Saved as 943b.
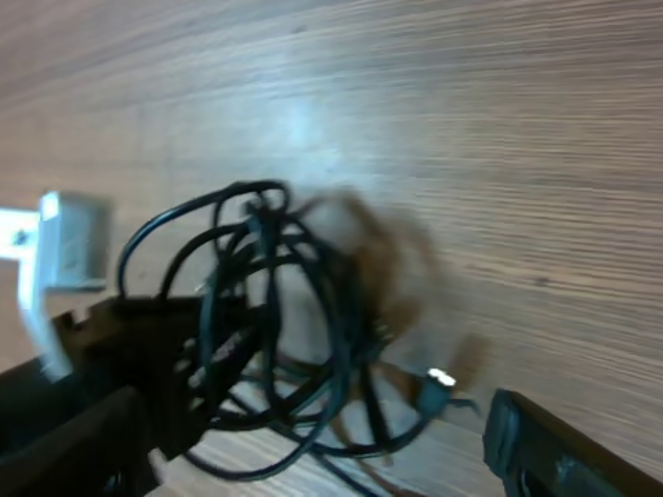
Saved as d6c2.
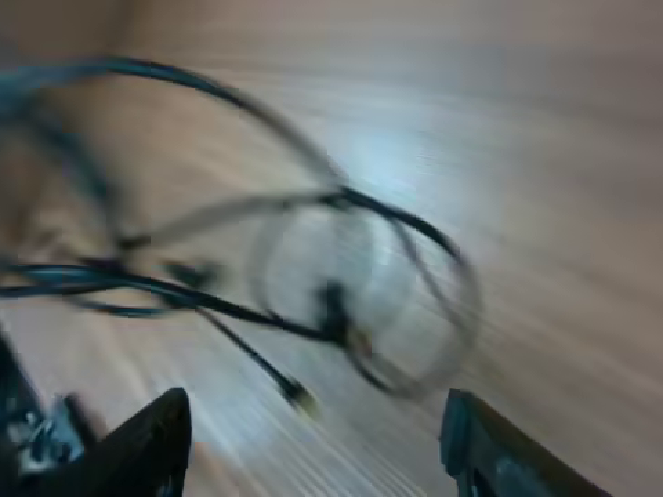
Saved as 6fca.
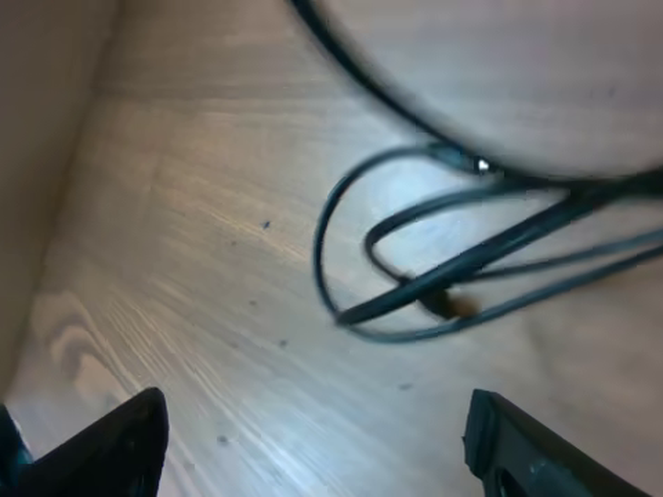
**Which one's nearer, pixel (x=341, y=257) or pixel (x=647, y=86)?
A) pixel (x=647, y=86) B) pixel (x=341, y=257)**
A)

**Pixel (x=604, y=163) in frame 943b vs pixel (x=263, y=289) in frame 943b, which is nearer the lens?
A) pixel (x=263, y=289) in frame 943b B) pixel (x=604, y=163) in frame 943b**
B)

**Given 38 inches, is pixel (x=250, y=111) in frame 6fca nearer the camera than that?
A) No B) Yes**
B)

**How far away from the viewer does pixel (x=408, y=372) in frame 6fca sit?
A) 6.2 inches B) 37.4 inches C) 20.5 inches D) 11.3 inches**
D)

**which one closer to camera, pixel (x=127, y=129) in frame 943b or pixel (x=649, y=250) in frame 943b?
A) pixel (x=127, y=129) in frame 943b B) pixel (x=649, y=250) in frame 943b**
B)

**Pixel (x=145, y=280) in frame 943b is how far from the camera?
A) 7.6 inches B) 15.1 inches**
B)

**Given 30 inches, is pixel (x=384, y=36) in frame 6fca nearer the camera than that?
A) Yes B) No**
A)

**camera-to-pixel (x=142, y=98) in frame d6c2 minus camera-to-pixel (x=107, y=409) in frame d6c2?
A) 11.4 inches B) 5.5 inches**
B)

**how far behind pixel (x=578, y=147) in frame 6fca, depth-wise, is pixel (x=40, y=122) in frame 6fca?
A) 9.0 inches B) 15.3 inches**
B)

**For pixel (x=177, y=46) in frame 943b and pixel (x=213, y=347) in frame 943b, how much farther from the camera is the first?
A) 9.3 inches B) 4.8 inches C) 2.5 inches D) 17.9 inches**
B)

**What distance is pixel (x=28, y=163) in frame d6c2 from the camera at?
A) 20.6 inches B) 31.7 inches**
B)

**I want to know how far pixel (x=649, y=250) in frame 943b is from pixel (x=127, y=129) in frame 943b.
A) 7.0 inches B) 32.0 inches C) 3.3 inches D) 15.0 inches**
D)

